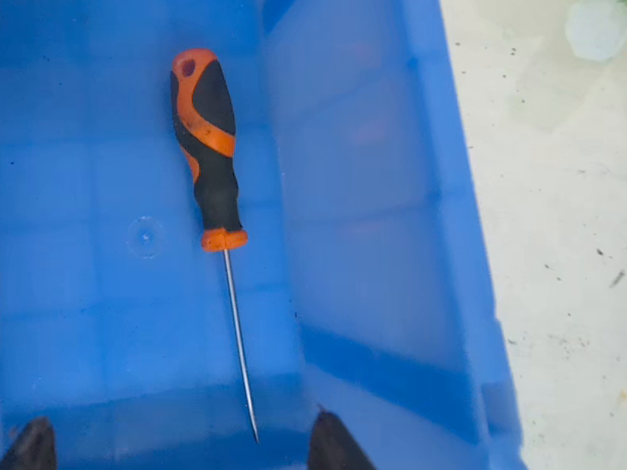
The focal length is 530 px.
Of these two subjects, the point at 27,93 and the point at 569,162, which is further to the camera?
the point at 569,162

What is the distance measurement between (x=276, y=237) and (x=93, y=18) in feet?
0.409

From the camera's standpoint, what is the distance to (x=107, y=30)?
0.218m

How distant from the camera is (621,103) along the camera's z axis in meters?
0.318

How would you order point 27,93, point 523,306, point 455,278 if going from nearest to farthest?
point 455,278, point 27,93, point 523,306

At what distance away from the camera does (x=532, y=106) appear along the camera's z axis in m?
0.299

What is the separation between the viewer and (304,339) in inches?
9.58

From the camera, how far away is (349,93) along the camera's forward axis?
0.595 ft

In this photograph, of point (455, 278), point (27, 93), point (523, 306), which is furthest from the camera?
point (523, 306)

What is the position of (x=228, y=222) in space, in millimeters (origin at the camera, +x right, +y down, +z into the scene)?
(-36, -5, 219)

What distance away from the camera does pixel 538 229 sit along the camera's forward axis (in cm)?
29.6

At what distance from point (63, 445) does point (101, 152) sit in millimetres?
112

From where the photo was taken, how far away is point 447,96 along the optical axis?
0.150m

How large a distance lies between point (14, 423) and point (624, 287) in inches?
11.40

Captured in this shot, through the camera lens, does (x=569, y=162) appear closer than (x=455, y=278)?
No

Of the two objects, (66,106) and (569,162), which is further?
(569,162)

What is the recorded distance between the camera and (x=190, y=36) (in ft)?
0.763

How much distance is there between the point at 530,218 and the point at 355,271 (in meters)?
0.137

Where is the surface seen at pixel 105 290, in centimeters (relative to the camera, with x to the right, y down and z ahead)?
(-8.8, 2.2, 21.6)

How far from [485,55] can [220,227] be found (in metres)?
0.167

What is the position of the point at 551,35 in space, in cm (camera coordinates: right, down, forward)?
(12.1, -10.1, 30.6)

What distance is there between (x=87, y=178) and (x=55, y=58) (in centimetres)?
5.3

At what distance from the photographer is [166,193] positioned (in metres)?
0.227
